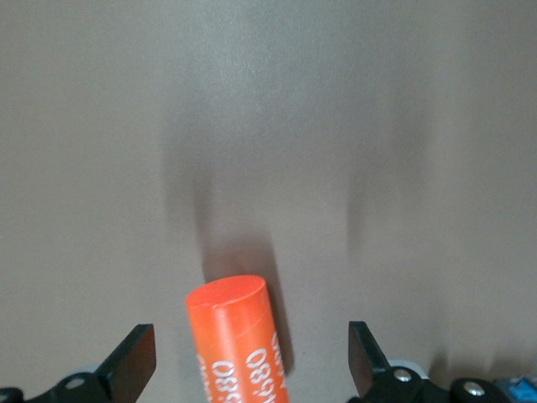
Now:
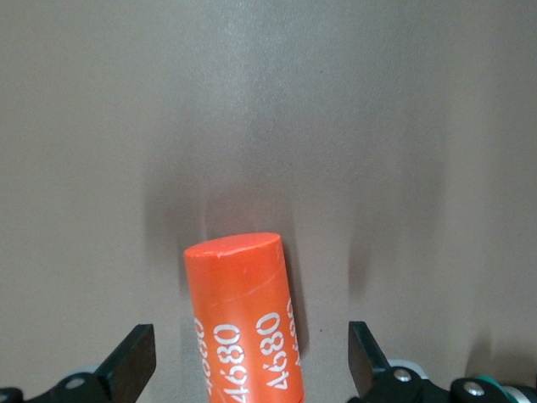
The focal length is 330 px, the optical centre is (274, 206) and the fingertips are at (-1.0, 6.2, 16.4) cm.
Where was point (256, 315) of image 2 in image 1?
[246, 352]
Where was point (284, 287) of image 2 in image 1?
[269, 326]
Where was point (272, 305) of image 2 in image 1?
[259, 343]
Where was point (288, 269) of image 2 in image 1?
[273, 304]
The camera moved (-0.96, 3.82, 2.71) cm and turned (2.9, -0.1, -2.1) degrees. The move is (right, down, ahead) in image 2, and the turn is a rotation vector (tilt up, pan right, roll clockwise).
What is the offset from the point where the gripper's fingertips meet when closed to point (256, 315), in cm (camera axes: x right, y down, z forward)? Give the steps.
Match in image 1: (246, 352)
Lens distortion: small
Corrected for the turn = (246, 352) rotated by (-2.9, 0.1, 2.1) degrees = (240, 371)
Parallax in y = 371 - 315 = 56 px
Pixels from centre = 371 - 206 = 165 px
Depth = (focal length * move down - pixels from centre * move ahead) / parallax = (330 * 3.82 - 165 * 2.71) / 56 = (1260.6 - 447.15) / 56 = 813.45 / 56 = 14.5 cm
Right of the camera = (x - centre x) * depth / focal length = (256 - 274) * 14.5 / 330 = -0.8 cm
Down from the camera = (y - centre y) * depth / focal length = (315 - 206) * 14.5 / 330 = 4.8 cm
From the fingertips = (right, down, depth) - fingertips = (-0.8, 4.8, 14.5) - (-1.0, 6.2, 16.4) = (0.2, -1.4, -1.9) cm
Between the fingers? maybe
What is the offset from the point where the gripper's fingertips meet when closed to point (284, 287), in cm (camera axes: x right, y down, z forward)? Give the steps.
Match in image 1: (269, 326)
Lens distortion: small
Corrected for the turn = (269, 326) rotated by (-2.9, 0.1, 2.1) degrees = (265, 345)
Parallax in y = 345 - 287 = 58 px
Pixels from centre = 345 - 206 = 139 px
Depth = (focal length * move down - pixels from centre * move ahead) / parallax = (330 * 3.82 - 139 * 2.71) / 58 = (1260.6 - 376.69) / 58 = 883.91 / 58 = 15.2 cm
Right of the camera = (x - centre x) * depth / focal length = (284 - 274) * 15.2 / 330 = 0.5 cm
Down from the camera = (y - centre y) * depth / focal length = (287 - 206) * 15.2 / 330 = 3.7 cm
From the fingertips = (right, down, depth) - fingertips = (0.5, 3.7, 15.2) - (-1.0, 6.2, 16.4) = (1.5, -2.5, -1.2) cm
Between the fingers? no
